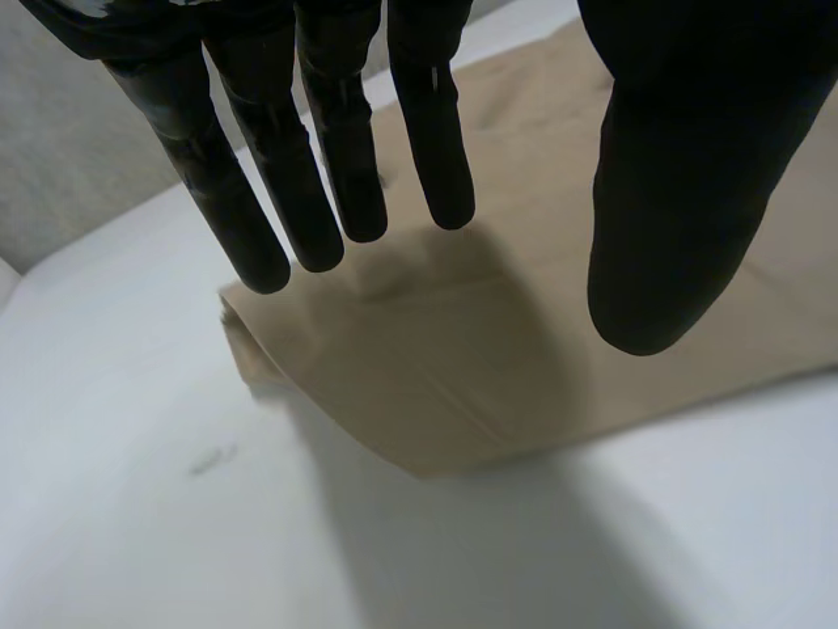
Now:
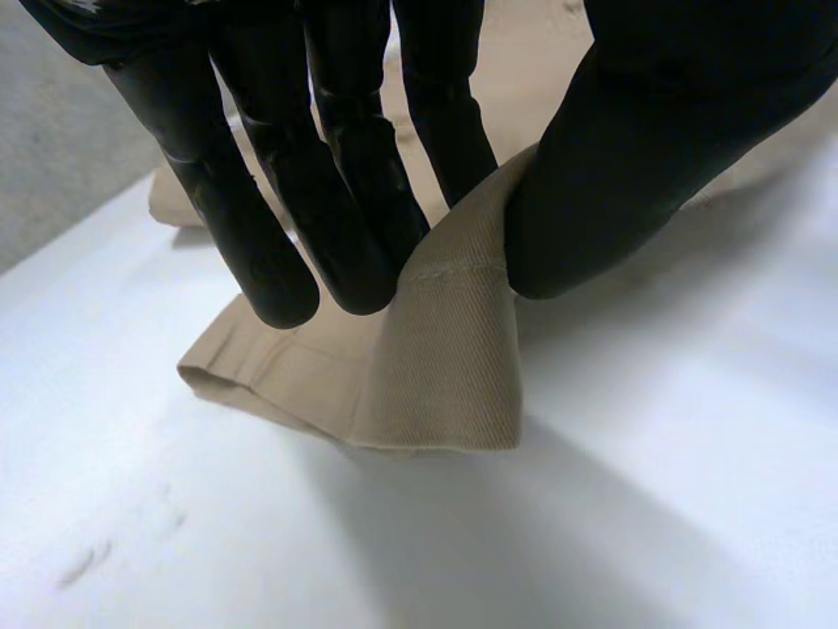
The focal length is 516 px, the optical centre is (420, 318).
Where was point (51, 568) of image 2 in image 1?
[183, 456]
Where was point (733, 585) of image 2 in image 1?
out of view
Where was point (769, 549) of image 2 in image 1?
out of view
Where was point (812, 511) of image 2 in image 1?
out of view
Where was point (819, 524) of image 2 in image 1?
out of view
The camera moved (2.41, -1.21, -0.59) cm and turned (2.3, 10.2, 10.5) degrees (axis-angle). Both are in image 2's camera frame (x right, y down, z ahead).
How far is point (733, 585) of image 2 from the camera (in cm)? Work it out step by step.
Same point in image 1: out of view, so can't triangulate
Depth ≈ 14.6 cm
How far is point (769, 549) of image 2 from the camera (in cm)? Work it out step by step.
Same point in image 1: out of view, so can't triangulate
Depth ≈ 14.9 cm
